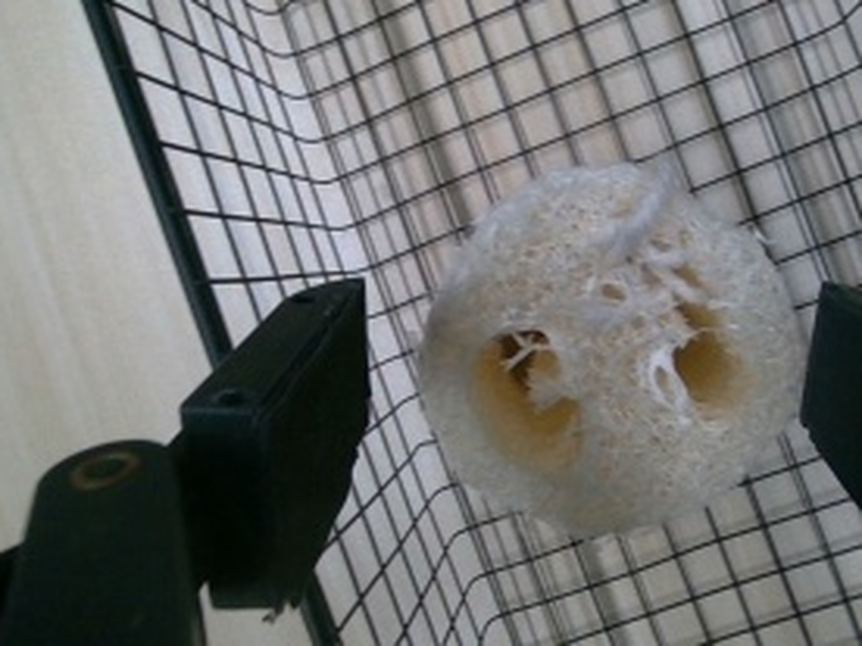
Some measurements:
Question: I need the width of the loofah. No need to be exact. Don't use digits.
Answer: Forty-eight millimetres.

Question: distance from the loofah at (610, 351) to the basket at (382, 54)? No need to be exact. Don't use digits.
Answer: One hundred thirty-six millimetres.

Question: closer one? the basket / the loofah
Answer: The loofah.

